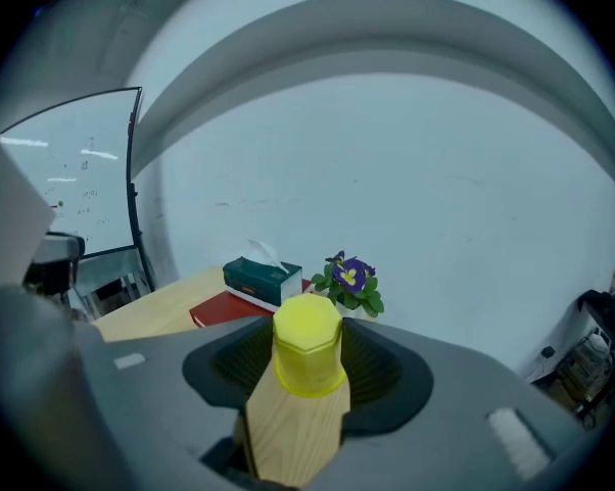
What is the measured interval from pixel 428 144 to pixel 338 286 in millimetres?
375

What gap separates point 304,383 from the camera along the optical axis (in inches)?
3.89

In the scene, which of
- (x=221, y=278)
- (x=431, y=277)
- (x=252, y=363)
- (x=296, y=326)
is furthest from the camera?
(x=221, y=278)

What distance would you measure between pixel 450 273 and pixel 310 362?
429 millimetres

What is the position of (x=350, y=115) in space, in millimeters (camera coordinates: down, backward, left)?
(-316, -301, -105)

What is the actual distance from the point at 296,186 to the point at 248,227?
211mm

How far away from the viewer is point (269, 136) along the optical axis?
384 millimetres

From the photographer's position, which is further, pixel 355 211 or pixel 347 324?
pixel 355 211

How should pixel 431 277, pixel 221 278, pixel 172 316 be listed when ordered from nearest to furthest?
pixel 172 316
pixel 431 277
pixel 221 278

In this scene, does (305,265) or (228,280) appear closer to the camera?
(228,280)

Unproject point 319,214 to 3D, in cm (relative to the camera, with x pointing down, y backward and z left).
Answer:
(-8.0, -39.6, -3.1)

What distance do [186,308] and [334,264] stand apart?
0.379m

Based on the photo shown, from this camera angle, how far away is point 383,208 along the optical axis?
0.337 metres

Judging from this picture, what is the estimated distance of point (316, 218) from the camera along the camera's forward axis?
40.1 centimetres

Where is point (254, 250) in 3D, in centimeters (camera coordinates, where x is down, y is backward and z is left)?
(1.1, -32.2, 11.3)

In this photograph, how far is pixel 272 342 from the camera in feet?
0.316

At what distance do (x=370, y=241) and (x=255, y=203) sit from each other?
0.349m

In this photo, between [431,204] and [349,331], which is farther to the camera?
[431,204]

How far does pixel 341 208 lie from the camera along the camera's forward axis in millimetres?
371

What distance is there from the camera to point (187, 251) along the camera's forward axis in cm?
66.9

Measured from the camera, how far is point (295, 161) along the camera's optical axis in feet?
1.244

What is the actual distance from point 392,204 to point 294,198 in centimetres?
25.0

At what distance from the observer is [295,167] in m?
0.384
